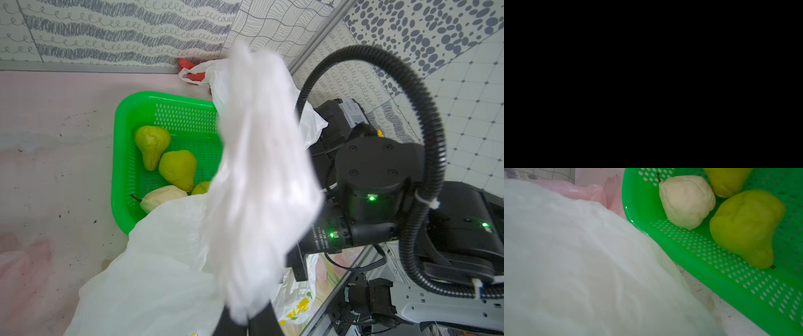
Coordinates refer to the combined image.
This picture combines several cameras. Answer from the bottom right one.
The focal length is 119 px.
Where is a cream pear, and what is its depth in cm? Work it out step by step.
Pixel: (685, 201)
Endpoints: (679, 176), (698, 225)
Span in the image = sqrt((698 - 679)^2 + (225 - 176)^2) = 53 px
Actual span: about 7.2 cm
Depth = focal length * actual span / span in the image = 119 * 7.2 / 53 = 16.2 cm
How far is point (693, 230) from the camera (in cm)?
20.3
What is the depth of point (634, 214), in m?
0.183
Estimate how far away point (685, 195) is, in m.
0.157
